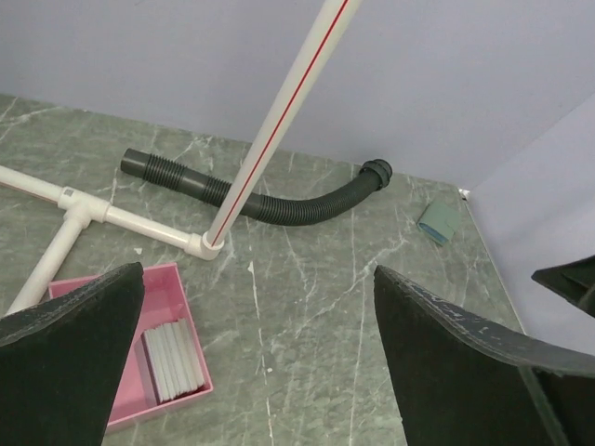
**Tell me how far the end effector's fingertips are from the pink box seen at (x=165, y=307). In m, please.**
0.445 m.

